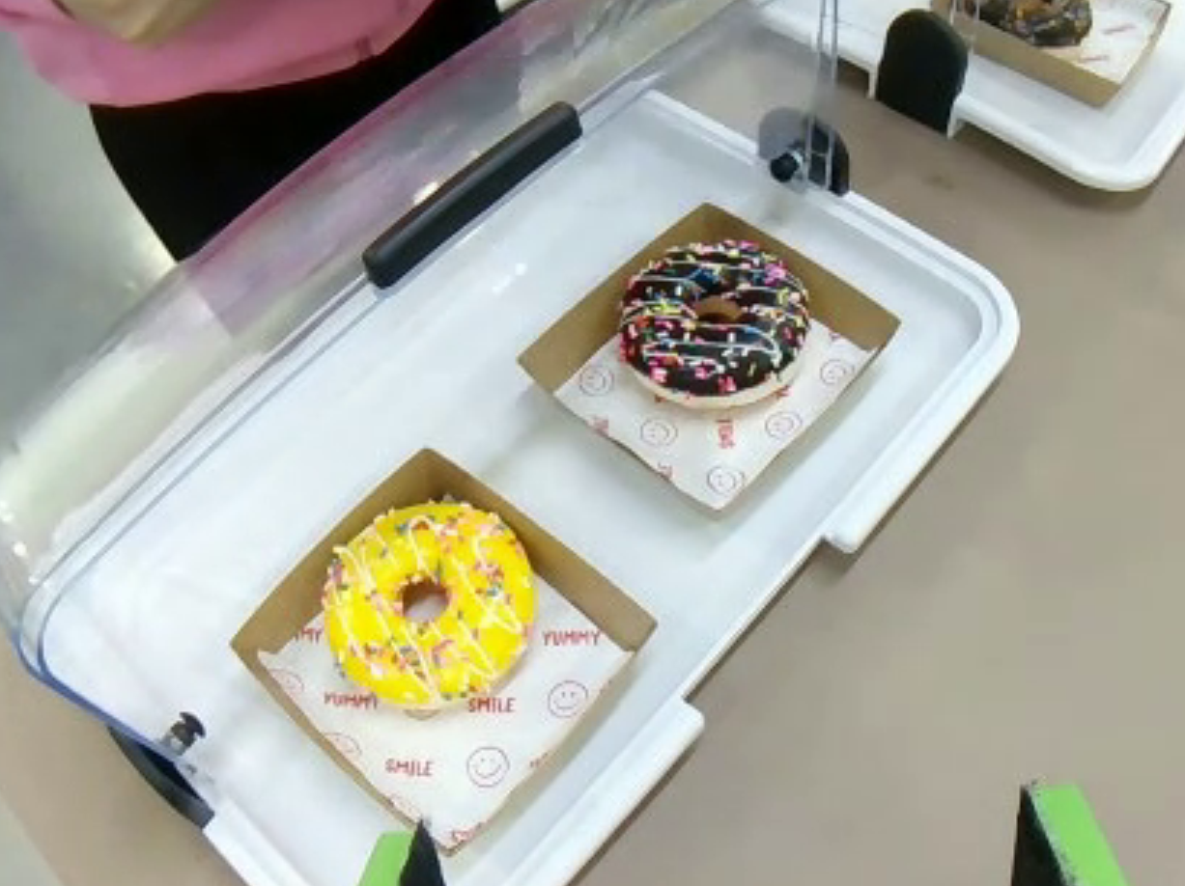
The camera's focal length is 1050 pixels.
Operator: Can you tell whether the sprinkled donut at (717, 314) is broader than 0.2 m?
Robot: No.
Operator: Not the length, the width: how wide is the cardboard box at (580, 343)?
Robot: 0.137 m
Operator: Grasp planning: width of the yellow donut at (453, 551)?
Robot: Just about 0.093 m.
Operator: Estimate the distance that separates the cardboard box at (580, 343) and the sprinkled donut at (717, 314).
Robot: Approximately 0.071 m.
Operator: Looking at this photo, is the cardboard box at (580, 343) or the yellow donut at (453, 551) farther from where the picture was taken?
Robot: Probably the cardboard box.
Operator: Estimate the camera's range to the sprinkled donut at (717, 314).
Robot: It's 0.496 m away.
